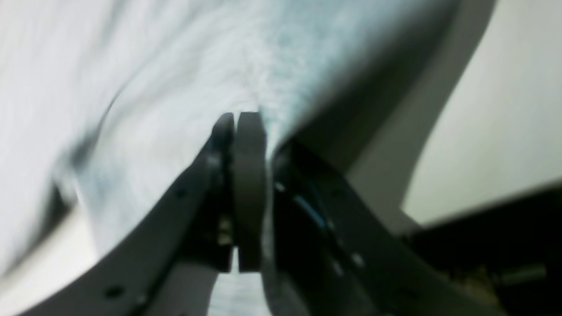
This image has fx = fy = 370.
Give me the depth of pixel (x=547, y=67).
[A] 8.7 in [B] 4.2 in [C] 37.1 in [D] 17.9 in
[B]
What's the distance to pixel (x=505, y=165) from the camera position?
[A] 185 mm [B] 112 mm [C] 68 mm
[B]
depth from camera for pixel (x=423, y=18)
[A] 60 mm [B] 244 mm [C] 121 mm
[C]
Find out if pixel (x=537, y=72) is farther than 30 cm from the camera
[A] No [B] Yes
[A]
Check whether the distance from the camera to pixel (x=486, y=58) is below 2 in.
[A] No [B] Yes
[A]
